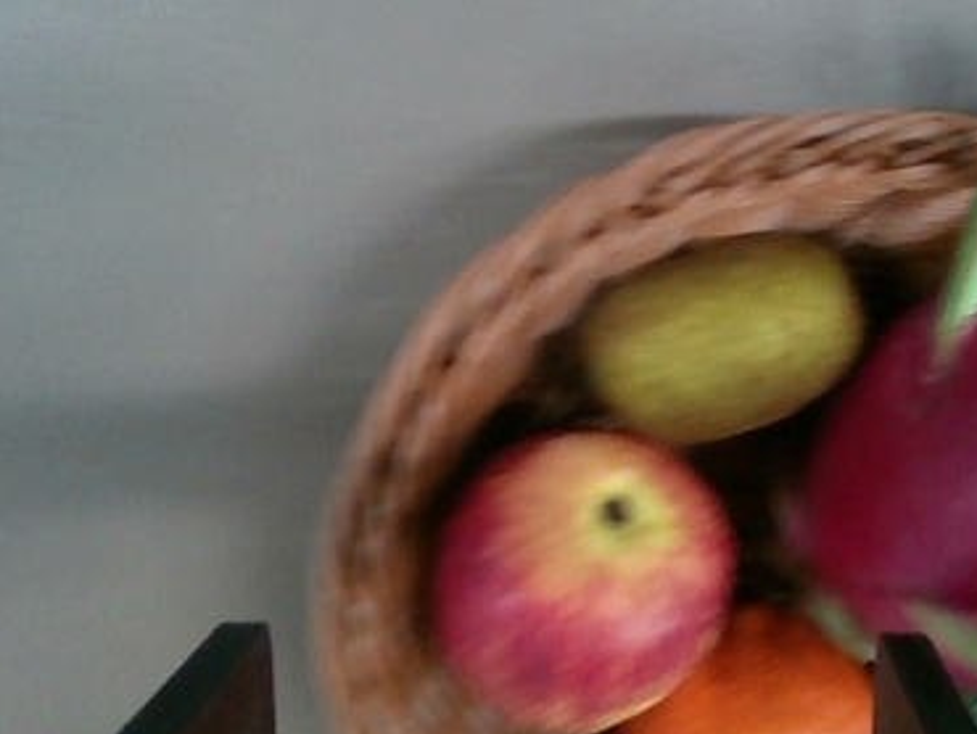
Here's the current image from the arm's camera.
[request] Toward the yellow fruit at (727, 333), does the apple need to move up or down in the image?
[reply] up
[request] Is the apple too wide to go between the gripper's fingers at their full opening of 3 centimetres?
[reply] Yep.
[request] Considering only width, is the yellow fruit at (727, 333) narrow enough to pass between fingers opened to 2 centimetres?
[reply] Nope.
